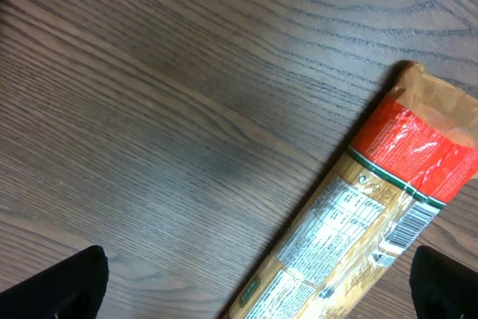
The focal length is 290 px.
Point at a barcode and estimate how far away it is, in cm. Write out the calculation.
Pixel: (417, 218)
Edge pixels: (393, 245), (427, 206)
Size in pixels = √((427 − 393)² + (245 − 206)²) = 52 px
True size ≈ 3.8 cm
Distance = focal length × true size ÷ size in pixels = 290 × 3.8 ÷ 52 = 21.2 cm
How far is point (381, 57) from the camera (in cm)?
19.4
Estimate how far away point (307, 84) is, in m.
0.20
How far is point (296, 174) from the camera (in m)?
0.22
